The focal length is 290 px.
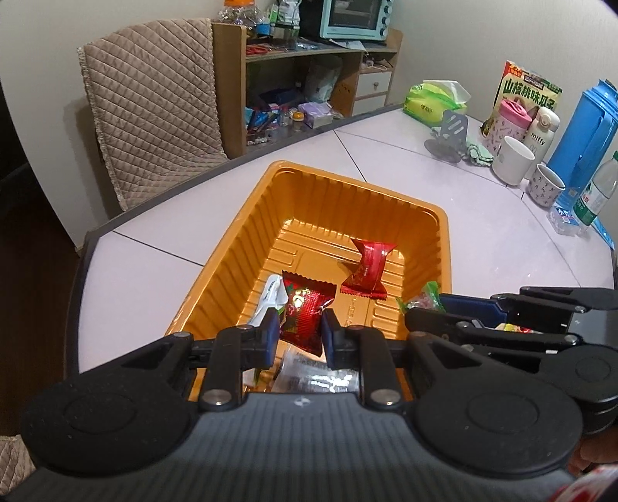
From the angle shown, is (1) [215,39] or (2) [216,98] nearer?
(1) [215,39]

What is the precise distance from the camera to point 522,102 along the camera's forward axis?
0.533m

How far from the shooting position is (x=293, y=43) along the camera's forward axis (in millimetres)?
840

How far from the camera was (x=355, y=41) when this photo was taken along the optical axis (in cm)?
104.7

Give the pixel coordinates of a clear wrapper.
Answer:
[309, 377]

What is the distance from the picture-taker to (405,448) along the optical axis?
43 millimetres

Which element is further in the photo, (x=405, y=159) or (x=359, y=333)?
(x=405, y=159)

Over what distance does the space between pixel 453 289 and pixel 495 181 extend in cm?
35.3

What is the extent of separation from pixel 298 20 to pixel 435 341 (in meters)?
1.282

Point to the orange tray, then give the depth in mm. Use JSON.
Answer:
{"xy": [232, 247], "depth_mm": 252}

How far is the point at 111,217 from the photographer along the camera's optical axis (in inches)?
44.95

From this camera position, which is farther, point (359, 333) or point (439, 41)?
point (439, 41)

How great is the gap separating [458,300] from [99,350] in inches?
13.04

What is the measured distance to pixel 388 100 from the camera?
1.363 meters

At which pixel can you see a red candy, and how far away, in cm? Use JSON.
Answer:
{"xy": [303, 309], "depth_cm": 15.3}

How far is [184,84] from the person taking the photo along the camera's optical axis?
782 millimetres

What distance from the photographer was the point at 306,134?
524mm

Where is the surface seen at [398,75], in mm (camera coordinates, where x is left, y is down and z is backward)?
(-496, -867, -1241)

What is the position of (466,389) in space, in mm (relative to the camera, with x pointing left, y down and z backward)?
(-40, 36, -56)

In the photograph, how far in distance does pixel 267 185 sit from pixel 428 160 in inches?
14.64
